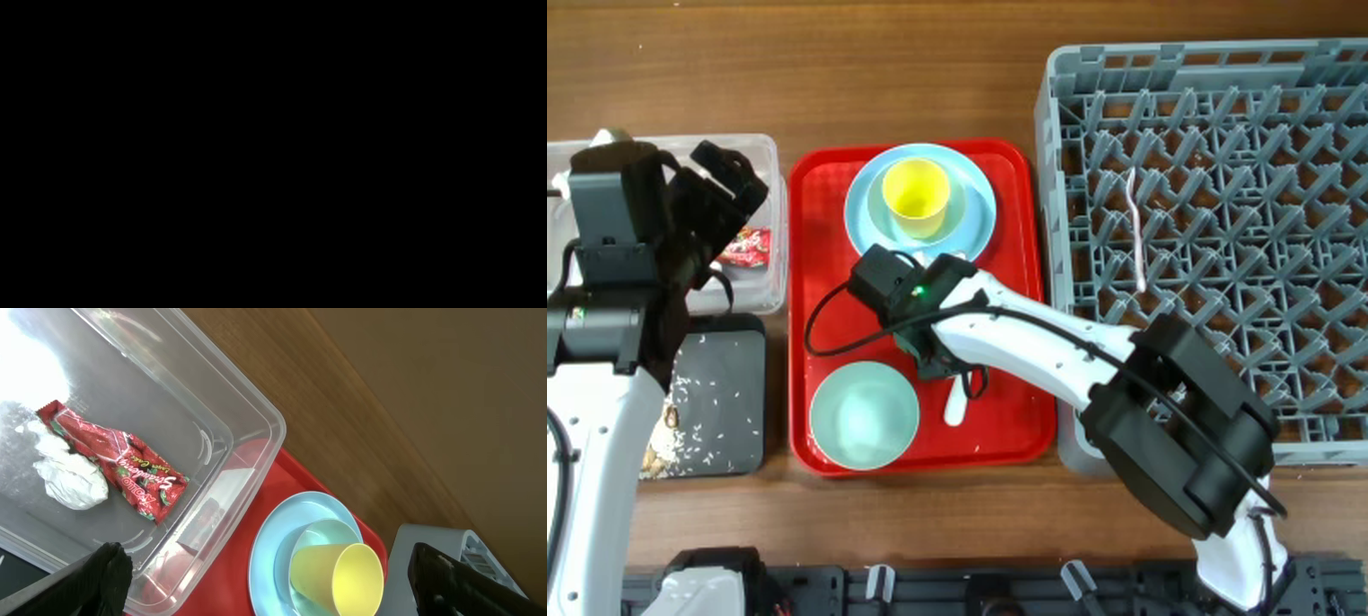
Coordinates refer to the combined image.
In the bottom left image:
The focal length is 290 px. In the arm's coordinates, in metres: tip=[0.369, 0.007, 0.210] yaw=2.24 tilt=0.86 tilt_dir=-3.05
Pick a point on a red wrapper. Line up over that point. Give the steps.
Red wrapper: at (118, 459)
Spot straight below the gripper: (142, 534)
Error right in the picture ≈ -0.031 m
Error up in the picture ≈ 0.066 m
Picture right, in the arm's axes = (cos(yaw), sin(yaw)) = (cos(2.24), sin(2.24)) = (-0.620, 0.784)
Picture up, in the arm's axes = (-sin(yaw), cos(yaw)) = (-0.784, -0.620)
Move = error right × picture right + error up × picture up = -0.031 × (-0.620, 0.784) + 0.066 × (-0.784, -0.620) = (-0.033, -0.065) m
Goal = tip + move = (0.369, 0.007) + (-0.033, -0.065) = (0.336, -0.058) m
Distance to move = √((-0.033)² + (-0.065)²) = 0.073 m
Lined up before moving (within 0.02 m)? 0.073 ≥ 0.02, so no
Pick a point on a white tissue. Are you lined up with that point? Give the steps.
White tissue: at (72, 475)
Spot straight below the gripper: (142, 534)
Error right in the picture ≈ -0.061 m
Error up in the picture ≈ 0.045 m
Picture right, in the arm's axes = (cos(yaw), sin(yaw)) = (cos(2.24), sin(2.24)) = (-0.620, 0.784)
Picture up, in the arm's axes = (-sin(yaw), cos(yaw)) = (-0.784, -0.620)
Move = error right × picture right + error up × picture up = -0.061 × (-0.620, 0.784) + 0.045 × (-0.784, -0.620) = (0.003, -0.076) m
Goal = tip + move = (0.369, 0.007) + (0.003, -0.076) = (0.372, -0.069) m
Distance to move = √(0.003² + (-0.076)²) = 0.076 m
Lined up (within 0.02 m)? 0.076 ≥ 0.02, so no
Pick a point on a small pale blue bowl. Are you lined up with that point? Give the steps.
Small pale blue bowl: at (318, 535)
Spot straight below the gripper: (142, 534)
Error right in the picture ≈ 0.204 m
Error up in the picture ≈ -0.002 m
Picture right, in the arm's axes = (cos(yaw), sin(yaw)) = (cos(2.24), sin(2.24)) = (-0.620, 0.784)
Picture up, in the arm's axes = (-sin(yaw), cos(yaw)) = (-0.784, -0.620)
Move = error right × picture right + error up × picture up = 0.204 × (-0.620, 0.784) + (-0.002) × (-0.784, -0.620) = (-0.125, 0.161) m
Goal = tip + move = (0.369, 0.007) + (-0.125, 0.161) = (0.244, 0.168) m
Distance to move = √((-0.125)² + 0.161²) = 0.204 m
Lined up (within 0.02 m)? 0.204 ≥ 0.02, so no
